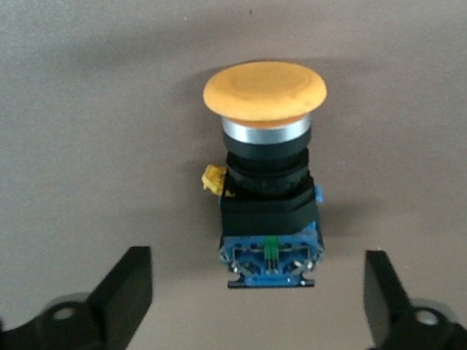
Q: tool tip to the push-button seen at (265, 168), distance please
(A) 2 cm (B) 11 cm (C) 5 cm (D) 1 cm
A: C
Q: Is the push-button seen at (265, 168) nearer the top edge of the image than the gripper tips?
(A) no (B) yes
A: B
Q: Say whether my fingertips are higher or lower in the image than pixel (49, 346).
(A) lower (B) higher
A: B
